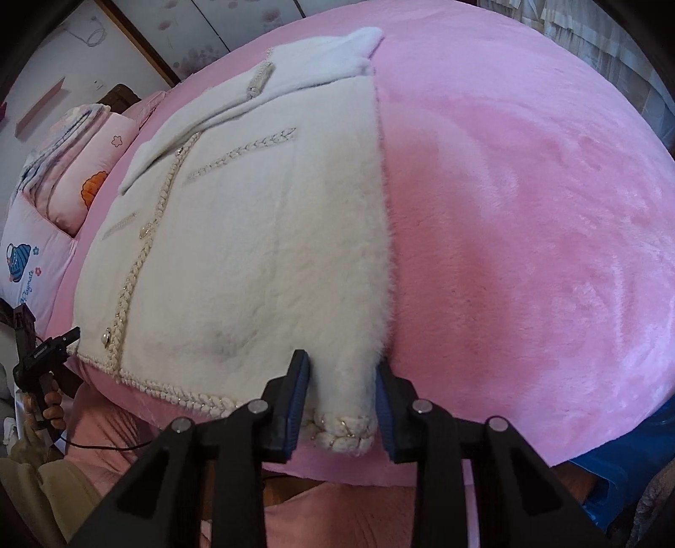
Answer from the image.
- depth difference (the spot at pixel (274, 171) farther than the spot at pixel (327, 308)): 6 cm
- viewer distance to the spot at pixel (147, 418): 16 cm
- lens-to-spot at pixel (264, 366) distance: 12 cm
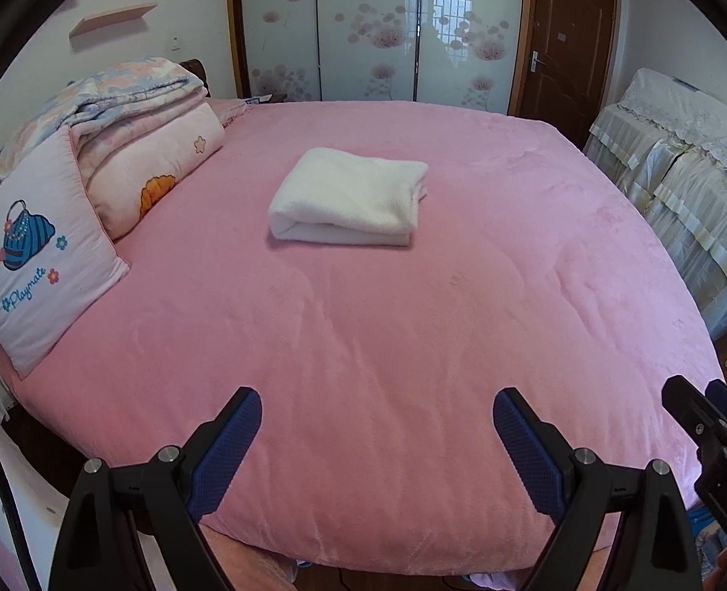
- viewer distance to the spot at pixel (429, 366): 28 cm
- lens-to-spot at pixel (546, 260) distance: 40 cm
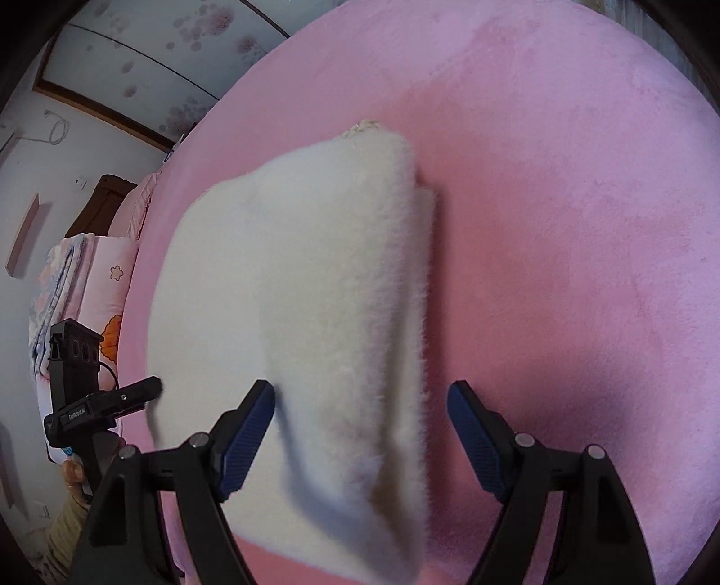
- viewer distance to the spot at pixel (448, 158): 14 cm
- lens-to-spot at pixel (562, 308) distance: 10 cm
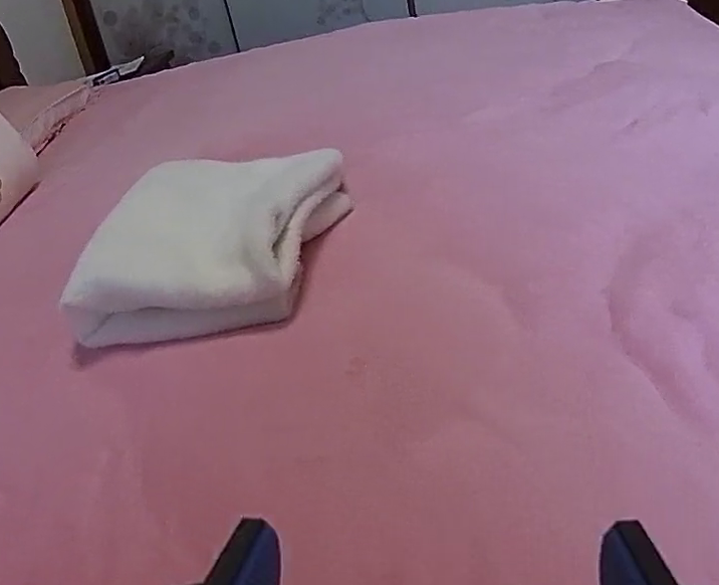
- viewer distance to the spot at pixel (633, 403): 31 cm
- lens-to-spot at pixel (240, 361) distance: 42 cm
